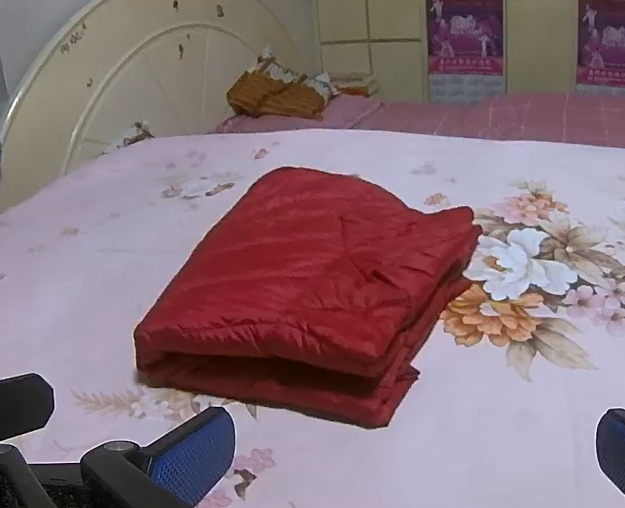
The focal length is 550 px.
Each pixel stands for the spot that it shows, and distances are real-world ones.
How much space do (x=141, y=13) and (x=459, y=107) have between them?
1.226 metres

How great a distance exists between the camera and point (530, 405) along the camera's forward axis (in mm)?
372

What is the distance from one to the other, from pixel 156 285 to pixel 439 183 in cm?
40.4

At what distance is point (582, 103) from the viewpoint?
191.9cm

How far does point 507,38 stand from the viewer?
7.957 ft

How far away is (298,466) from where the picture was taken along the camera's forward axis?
35.7 centimetres

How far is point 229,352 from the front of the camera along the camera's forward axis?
1.327ft

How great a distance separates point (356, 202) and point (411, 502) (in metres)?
0.317

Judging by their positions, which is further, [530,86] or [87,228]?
[530,86]

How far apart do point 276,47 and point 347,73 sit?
58.6cm

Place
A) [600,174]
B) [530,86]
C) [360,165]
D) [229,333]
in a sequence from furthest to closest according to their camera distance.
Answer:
[530,86] > [360,165] > [600,174] > [229,333]

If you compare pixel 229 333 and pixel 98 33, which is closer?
pixel 229 333

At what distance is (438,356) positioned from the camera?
436 mm

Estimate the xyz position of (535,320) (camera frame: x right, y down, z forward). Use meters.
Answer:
(0.195, 0.058, 0.456)

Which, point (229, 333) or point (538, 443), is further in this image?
point (229, 333)

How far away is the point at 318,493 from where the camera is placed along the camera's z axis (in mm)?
333

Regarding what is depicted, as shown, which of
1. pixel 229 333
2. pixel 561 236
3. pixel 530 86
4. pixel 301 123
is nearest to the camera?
pixel 229 333

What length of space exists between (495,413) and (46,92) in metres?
1.368

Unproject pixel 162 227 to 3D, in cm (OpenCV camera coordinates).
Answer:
(-20.6, -3.7, 73.6)

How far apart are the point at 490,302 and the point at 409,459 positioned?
19.7 cm

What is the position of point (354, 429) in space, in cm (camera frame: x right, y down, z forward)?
(2.8, 12.4, 38.0)

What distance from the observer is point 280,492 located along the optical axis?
338mm

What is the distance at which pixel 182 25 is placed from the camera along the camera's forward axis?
5.774 ft
